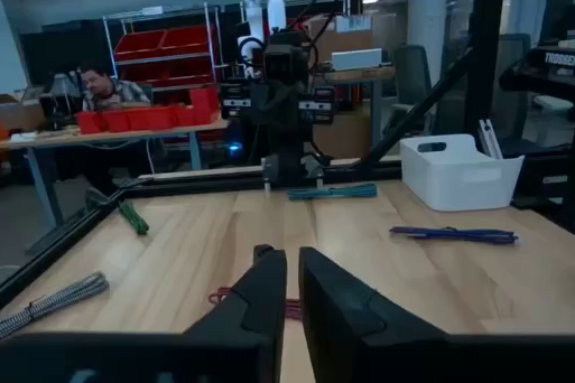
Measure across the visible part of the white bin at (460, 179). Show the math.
Physical span ≈ 20.0 cm
Edge pixels: (402, 175), (520, 169)
Span in the image = √((520 - 402)² + (175 - 169)²) = 118 px
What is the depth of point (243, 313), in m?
0.066
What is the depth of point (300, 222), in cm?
59.7
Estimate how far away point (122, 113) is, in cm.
228.8
